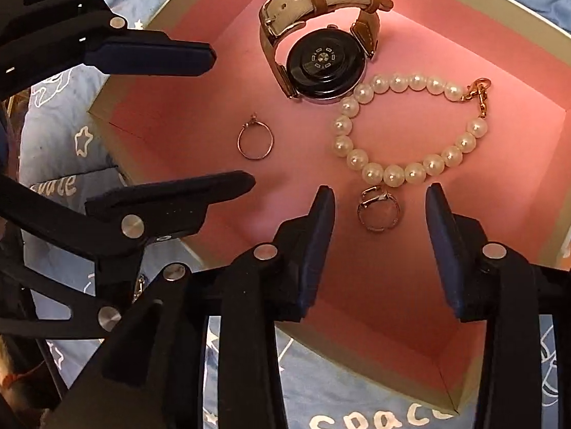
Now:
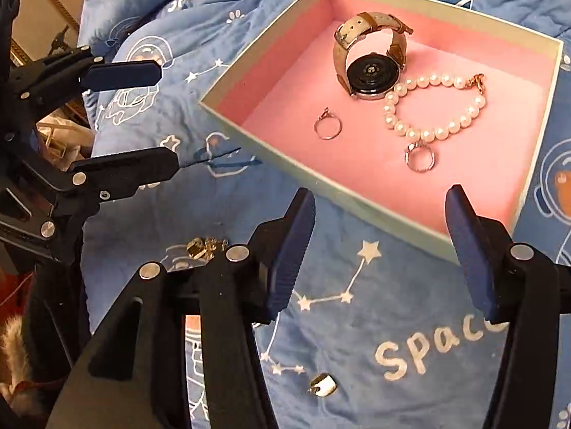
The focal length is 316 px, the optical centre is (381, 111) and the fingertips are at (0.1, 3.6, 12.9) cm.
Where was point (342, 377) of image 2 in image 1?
out of view
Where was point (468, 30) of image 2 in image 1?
[477, 11]
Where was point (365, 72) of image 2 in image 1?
[315, 60]
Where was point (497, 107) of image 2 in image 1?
[503, 138]
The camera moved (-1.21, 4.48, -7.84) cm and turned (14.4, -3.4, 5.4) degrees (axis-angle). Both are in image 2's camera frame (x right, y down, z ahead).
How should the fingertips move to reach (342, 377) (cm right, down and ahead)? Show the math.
In image 1: out of view, so can't triangulate
Estimated depth ≈ 12.4 cm
Right of the camera ≈ -2.1 cm
Down from the camera ≈ 14.4 cm
Offset = (right, down, depth) - fingertips = (-2.1, 14.4, 12.4) - (0.1, 3.6, 12.9) = (-2.2, 10.8, -0.5) cm
Between the fingers? no
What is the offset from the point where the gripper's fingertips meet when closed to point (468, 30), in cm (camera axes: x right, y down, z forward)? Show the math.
In image 1: (477, 11)
Lens distortion: small
With the camera's turn undone = (477, 11) rotated by (-14.4, 3.4, -5.4) degrees = (487, 83)
Disparity in y = 83 - 30 = 53 px
Pixels from centre = 83 - 111 = -28 px
Depth = (focal length · move down - pixels from centre · move ahead) / disparity = (316 · 4.48 - (-28) · (-7.84)) / 53 = (1415.68 - 219.52) / 53 = 1196.16 / 53 = 22.6 cm
Right of the camera ≈ 6.6 cm
Down from the camera ≈ -6.1 cm
Offset = (right, down, depth) - fingertips = (6.6, -6.1, 22.6) - (0.1, 3.6, 12.9) = (6.5, -9.7, 9.7) cm
Between the fingers? no
